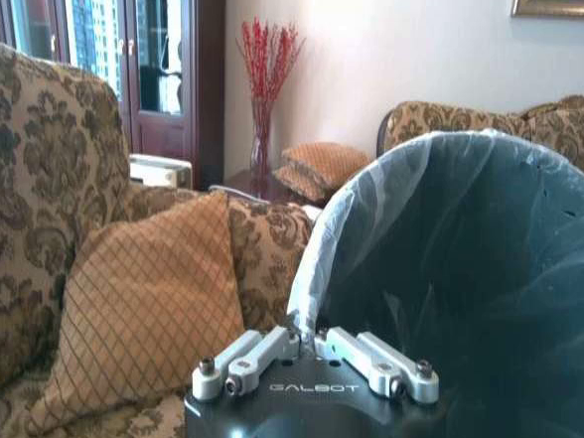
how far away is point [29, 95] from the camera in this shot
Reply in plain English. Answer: Roughly 0.75m.
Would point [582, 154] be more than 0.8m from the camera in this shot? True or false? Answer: True.
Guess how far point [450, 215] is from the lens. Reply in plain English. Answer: About 0.25m.
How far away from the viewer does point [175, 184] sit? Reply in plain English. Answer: 1.73m from the camera.
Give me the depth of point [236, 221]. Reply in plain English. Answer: Maybe 0.95m.
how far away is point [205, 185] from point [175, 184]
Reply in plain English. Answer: Somewhere around 0.37m.
